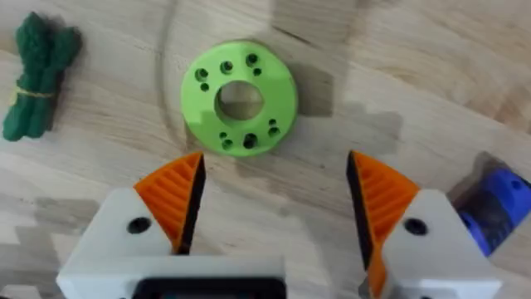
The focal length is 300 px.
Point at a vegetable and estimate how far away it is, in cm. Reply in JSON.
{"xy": [37, 74], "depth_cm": 21.6}
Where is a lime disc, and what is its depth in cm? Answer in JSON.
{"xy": [241, 98], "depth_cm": 24.2}
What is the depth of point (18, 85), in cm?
21.7
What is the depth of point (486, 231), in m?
0.258
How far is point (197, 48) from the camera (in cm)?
22.9
